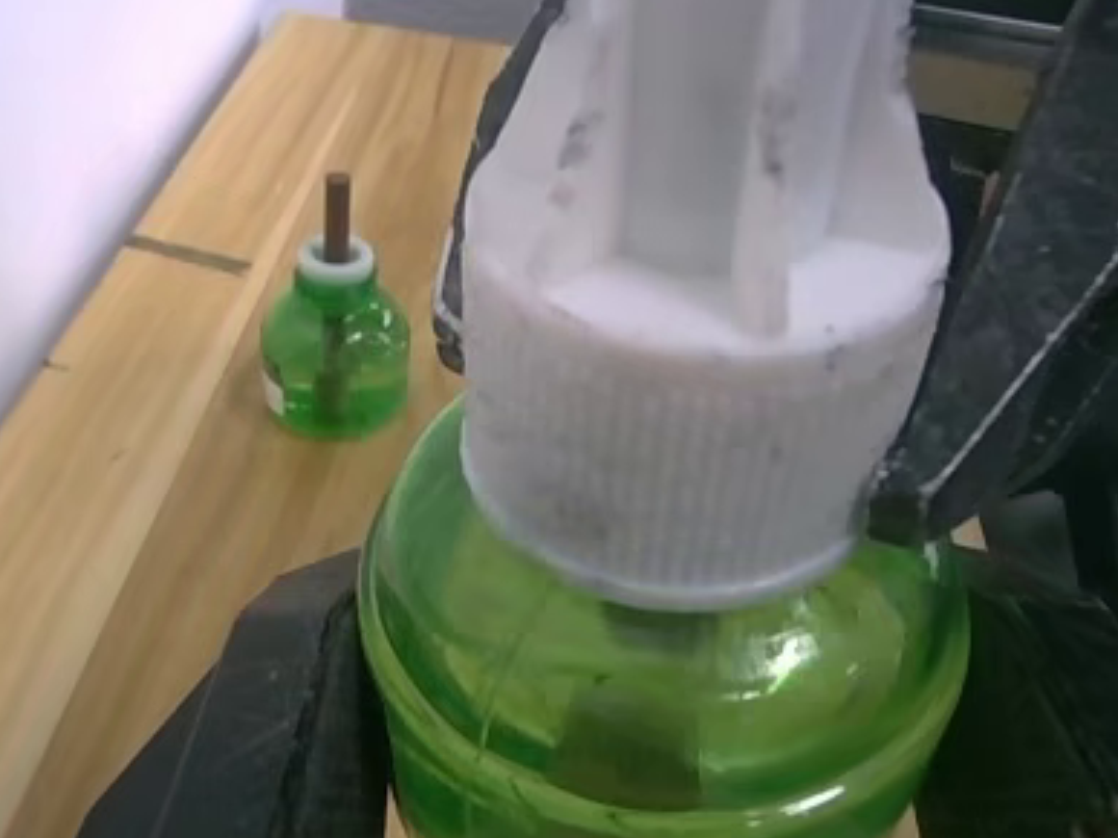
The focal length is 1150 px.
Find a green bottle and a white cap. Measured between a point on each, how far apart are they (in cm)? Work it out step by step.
Green bottle: at (651, 796), depth ≈ 6.7 cm
White cap: at (709, 232), depth ≈ 5.4 cm
Gap in the image plane ≈ 3.0 cm
Depth gap = 6.7 - 5.4 = 1.3 cm
Straight-line distance = √(gap in the image plane² + depth gap²) = √(3.0² + 1.3²) = 3.3 cm
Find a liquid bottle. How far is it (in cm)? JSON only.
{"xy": [671, 694], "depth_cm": 6.5}
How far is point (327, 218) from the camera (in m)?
0.298
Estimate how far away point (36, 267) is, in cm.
34.6
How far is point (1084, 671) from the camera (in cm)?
7.0
